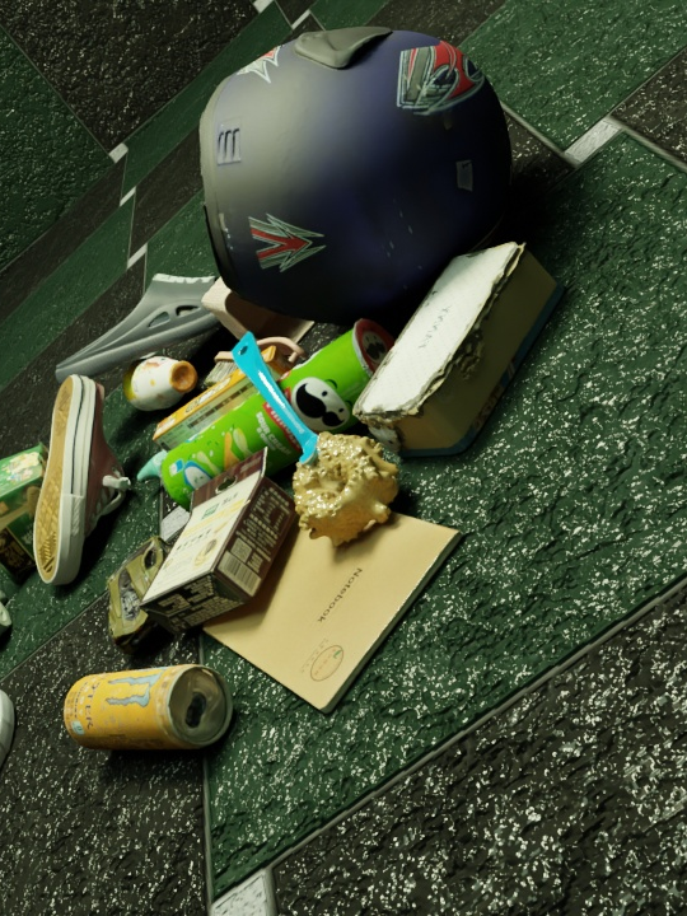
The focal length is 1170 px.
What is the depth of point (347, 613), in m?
0.835
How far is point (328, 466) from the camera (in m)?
0.880
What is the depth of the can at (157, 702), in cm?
85.5
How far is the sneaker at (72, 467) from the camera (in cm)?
126.2
